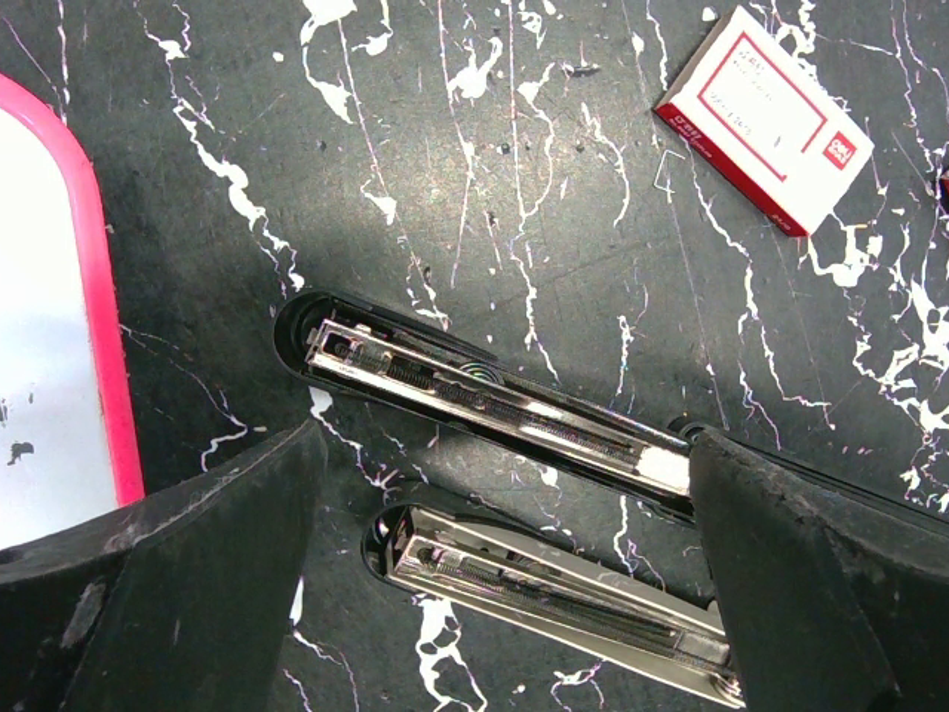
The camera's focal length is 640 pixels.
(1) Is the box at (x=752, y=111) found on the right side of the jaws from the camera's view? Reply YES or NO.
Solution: YES
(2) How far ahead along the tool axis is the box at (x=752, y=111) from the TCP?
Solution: 4.4 inches
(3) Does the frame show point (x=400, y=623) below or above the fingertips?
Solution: below
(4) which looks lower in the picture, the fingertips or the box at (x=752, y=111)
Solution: the fingertips
